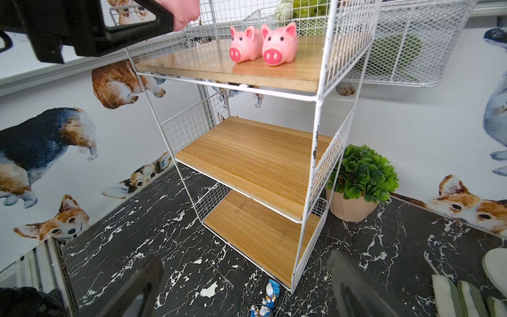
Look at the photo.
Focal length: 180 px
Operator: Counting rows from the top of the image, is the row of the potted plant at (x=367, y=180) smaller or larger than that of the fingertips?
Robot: Smaller
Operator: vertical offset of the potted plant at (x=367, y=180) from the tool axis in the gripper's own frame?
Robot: Down by 10.9cm
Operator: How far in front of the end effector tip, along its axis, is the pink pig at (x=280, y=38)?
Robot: Around 12.5cm
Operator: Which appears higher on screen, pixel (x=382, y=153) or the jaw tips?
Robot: Pixel (x=382, y=153)
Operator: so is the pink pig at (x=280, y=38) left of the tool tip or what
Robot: Nope
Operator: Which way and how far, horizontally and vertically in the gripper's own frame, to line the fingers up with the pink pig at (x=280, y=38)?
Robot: Right by 2.9cm, up by 10.8cm
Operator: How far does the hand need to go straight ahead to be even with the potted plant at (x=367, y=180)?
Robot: Around 25.0cm
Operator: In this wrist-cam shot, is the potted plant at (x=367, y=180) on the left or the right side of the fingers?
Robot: Right
